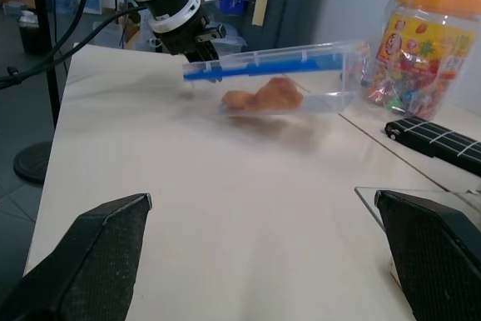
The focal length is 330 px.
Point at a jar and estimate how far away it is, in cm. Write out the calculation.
Location: (425, 40)
Edges: (384, 26), (466, 58)
Size in the image = sqrt((466 - 384)**2 + (58 - 26)**2) = 88 px
Physical size ~ 14.5 cm
Distance from the camera = focal length * physical size / size in the image = 330 * 14.5 / 88 = 54.4 cm
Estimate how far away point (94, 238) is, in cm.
6.6
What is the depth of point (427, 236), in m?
0.075
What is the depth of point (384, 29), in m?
0.572
